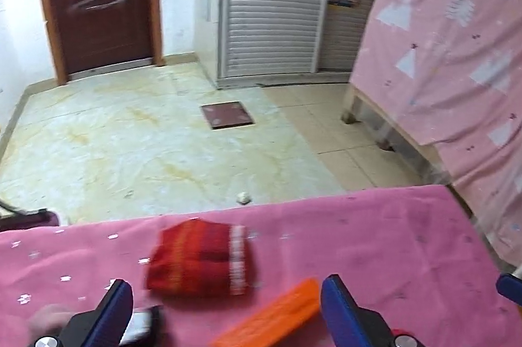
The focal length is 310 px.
Is a gripper opening of 6 centimetres too small to fit around the red knit hat?
Yes.
To bring the red knit hat over to the orange box located at <240, 345>, does the robot need to move it down or up in the image?
Down.
